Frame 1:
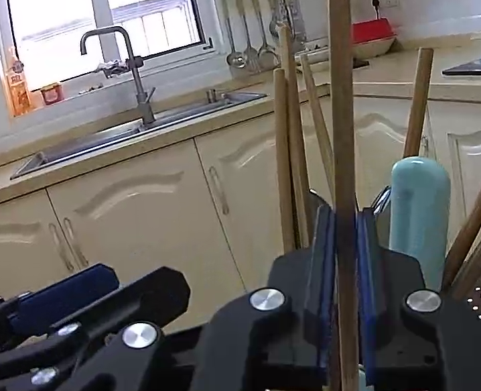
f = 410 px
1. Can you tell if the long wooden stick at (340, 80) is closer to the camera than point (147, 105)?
Yep
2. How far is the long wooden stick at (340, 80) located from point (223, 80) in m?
1.61 meters
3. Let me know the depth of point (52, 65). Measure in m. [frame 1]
1.57 meters
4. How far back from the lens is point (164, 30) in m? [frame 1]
1.68 meters
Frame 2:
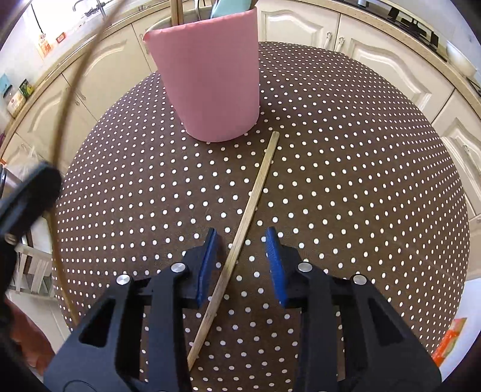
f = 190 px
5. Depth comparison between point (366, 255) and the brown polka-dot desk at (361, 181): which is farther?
The brown polka-dot desk at (361, 181)
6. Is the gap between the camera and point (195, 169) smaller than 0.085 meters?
Nope
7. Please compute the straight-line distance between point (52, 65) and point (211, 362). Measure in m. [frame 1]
1.79 meters
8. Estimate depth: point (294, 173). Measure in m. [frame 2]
0.15 meters
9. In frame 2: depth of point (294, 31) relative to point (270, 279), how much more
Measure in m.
0.39 meters
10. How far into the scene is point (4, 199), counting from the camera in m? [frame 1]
0.99 meters
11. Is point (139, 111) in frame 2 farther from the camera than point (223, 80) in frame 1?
Nope
